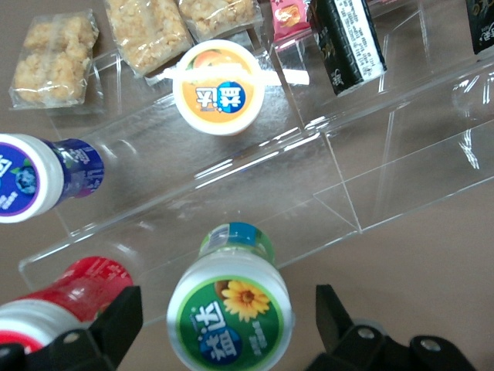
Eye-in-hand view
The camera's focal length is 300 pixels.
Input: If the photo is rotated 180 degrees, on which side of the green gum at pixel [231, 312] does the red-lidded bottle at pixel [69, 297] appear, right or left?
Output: right
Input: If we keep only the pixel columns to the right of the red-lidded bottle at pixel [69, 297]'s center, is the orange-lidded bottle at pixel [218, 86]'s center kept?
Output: yes
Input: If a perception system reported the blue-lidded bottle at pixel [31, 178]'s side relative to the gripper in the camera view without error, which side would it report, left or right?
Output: left
